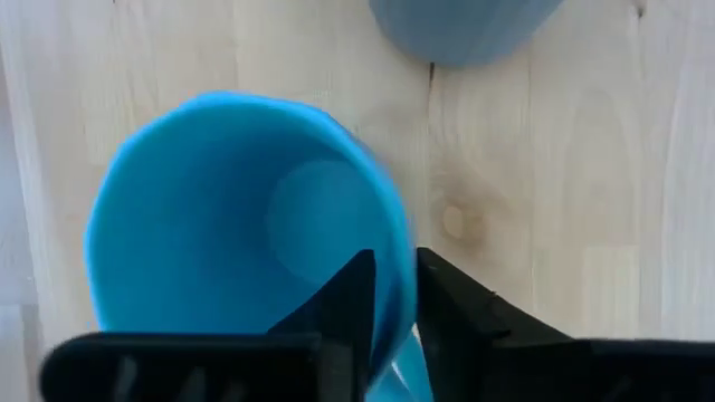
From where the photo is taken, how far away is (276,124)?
110 mm

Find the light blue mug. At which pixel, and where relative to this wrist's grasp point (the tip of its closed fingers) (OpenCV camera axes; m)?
(234, 223), offset (-0.062, -0.011, 0.039)

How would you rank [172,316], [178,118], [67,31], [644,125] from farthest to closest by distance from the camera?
[67,31]
[644,125]
[172,316]
[178,118]

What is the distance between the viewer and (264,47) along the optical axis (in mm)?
179

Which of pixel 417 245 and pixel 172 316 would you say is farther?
pixel 417 245

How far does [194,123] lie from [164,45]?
125 mm

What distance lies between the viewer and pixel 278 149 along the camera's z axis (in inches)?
5.42

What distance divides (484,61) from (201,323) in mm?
158

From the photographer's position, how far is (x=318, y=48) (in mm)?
175

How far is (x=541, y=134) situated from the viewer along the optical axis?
0.538 feet

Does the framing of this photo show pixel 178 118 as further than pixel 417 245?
No

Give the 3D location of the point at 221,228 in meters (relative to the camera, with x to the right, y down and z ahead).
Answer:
(-0.054, 0.009, 0.141)

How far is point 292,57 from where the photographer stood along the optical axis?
177 millimetres

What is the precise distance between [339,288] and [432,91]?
0.12m

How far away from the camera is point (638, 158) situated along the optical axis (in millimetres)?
159

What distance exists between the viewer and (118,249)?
10.0 cm

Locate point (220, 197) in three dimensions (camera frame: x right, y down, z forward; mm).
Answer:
(-52, -3, 135)

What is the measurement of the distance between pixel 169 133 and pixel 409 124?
0.357 ft
